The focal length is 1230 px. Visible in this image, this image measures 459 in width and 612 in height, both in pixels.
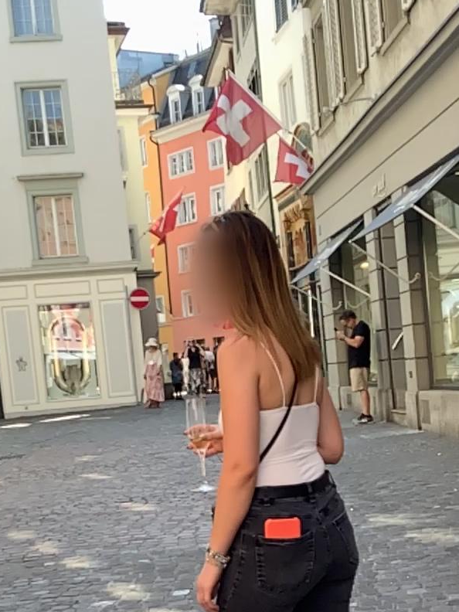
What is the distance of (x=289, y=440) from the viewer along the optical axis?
2.76 meters

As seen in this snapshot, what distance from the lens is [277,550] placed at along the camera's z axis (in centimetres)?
274

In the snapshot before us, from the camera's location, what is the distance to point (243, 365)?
2.84 meters

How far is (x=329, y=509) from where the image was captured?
9.30 feet
